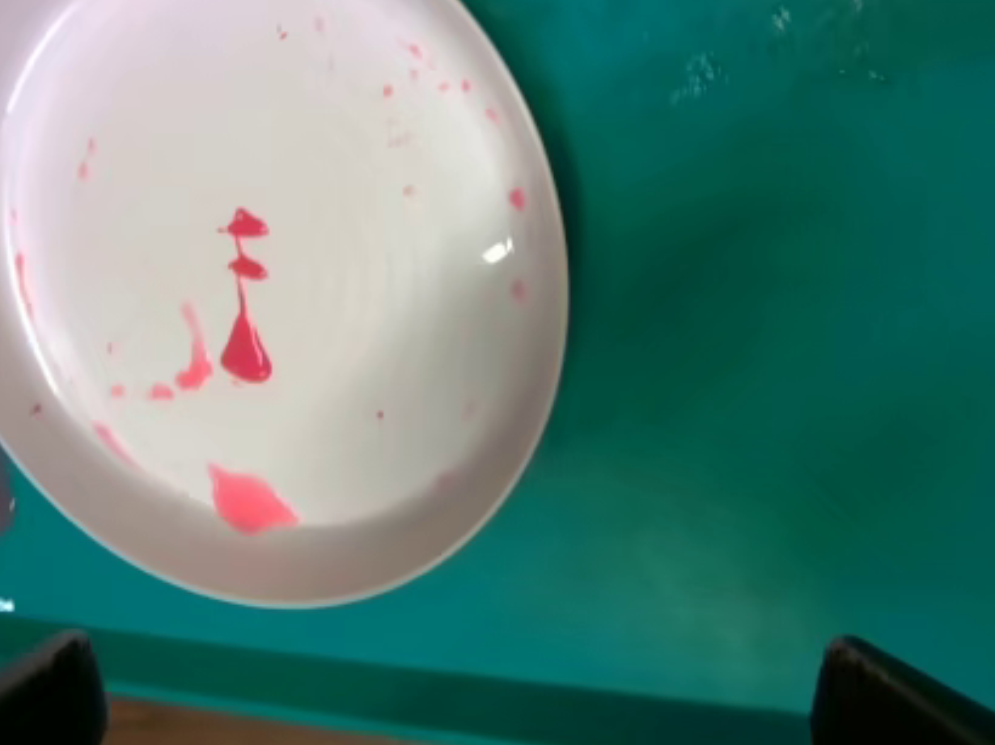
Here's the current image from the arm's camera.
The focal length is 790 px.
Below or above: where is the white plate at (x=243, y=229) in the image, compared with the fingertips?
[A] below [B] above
[B] above
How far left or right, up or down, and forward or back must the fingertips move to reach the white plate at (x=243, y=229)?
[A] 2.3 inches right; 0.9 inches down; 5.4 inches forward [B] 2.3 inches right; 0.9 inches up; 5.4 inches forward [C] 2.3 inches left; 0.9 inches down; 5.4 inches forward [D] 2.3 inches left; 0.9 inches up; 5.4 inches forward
[D] 2.3 inches left; 0.9 inches up; 5.4 inches forward
